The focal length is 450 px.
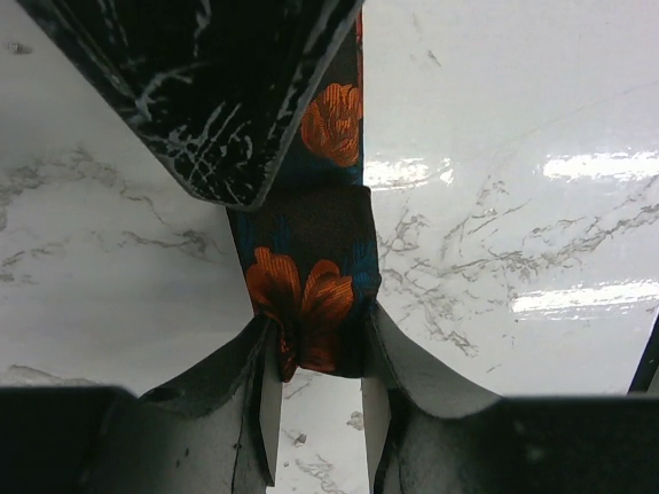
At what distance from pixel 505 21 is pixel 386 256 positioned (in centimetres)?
8.2

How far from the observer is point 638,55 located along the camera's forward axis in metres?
0.148

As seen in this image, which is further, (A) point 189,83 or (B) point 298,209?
(B) point 298,209

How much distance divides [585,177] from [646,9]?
54 millimetres

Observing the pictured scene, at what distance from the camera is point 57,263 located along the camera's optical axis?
13.5 centimetres

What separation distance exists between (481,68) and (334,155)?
55mm

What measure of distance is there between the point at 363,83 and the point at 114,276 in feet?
0.319

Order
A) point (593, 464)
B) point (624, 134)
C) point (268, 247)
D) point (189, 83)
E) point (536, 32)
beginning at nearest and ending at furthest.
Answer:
point (593, 464), point (189, 83), point (268, 247), point (536, 32), point (624, 134)

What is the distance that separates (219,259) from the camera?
146mm

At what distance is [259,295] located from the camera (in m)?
0.119

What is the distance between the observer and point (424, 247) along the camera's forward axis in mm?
161

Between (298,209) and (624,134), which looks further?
(624,134)

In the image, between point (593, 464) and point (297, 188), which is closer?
point (593, 464)

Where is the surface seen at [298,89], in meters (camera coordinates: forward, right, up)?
(0.063, -0.004, 0.022)

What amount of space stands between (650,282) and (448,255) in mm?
100

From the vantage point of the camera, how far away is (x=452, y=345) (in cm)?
18.3

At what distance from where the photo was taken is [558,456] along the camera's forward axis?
0.032m

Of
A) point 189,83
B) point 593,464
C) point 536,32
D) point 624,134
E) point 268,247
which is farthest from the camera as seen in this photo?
point 624,134

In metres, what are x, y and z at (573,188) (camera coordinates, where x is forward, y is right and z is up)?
(0.164, 0.089, 0.021)

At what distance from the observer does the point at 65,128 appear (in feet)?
0.397

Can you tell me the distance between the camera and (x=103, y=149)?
125 mm

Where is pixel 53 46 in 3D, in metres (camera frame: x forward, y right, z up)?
(0.113, -0.070, 0.051)

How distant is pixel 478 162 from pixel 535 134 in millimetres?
22
